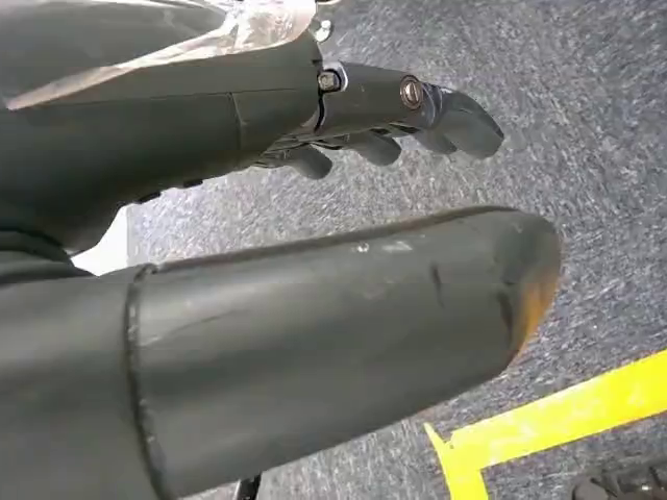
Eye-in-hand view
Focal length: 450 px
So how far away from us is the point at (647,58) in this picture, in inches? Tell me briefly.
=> That's 22.7 inches.
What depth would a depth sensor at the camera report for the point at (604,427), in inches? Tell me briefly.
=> That's 20.6 inches.
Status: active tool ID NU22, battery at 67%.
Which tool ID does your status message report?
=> The active tool ID is NU22.
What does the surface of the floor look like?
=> It has a speckled, mottled grey texture.
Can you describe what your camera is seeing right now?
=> I see a dark grey robotic hand with its thumb in the foreground, above a speckled grey floor with yellow tape in the lower right.
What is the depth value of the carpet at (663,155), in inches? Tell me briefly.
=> Roughly 21.2 inches from the viewpoint.
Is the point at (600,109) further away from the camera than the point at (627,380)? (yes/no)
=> yes
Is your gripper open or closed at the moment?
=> It is open.
